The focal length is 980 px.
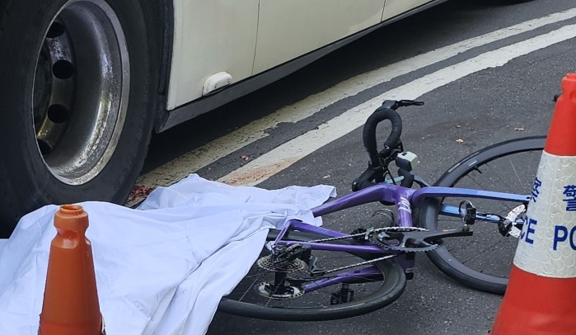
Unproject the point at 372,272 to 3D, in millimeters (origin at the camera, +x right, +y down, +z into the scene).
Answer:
(304, 376, 3498)

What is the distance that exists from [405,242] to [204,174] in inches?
64.6

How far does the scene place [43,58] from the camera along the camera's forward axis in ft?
13.1

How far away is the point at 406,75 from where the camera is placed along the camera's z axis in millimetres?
6393

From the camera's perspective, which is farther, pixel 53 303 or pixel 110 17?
pixel 110 17

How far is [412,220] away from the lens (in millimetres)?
3787

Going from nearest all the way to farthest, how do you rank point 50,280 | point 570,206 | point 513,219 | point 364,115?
1. point 50,280
2. point 570,206
3. point 513,219
4. point 364,115

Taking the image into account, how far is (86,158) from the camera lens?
4147mm

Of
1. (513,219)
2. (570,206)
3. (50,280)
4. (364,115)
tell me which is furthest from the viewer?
(364,115)

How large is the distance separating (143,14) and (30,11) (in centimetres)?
71

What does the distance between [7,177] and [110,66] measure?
787 mm

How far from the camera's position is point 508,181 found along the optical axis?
4464 millimetres

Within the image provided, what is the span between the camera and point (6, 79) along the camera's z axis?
11.4 feet

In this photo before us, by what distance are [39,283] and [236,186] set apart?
1.40 metres

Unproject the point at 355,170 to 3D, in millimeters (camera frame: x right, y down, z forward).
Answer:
(335, 14, 4863)

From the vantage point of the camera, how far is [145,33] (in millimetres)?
4214

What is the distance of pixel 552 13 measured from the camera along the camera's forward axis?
7.81 metres

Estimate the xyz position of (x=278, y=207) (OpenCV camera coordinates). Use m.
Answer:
(-0.04, 0.17, 4.07)

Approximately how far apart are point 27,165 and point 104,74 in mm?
665

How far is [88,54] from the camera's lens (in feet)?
13.5

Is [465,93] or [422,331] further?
[465,93]

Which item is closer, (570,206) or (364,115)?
(570,206)

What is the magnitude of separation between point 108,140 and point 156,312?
4.01 feet
